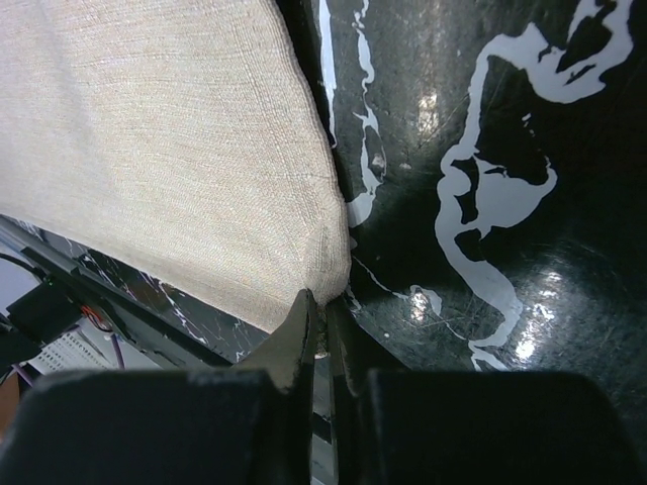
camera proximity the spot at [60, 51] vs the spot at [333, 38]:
the spot at [333, 38]
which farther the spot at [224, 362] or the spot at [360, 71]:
the spot at [224, 362]
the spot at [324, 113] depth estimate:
9.9 centimetres
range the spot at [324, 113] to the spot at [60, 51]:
12.4 centimetres
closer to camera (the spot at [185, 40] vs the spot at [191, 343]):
the spot at [185, 40]
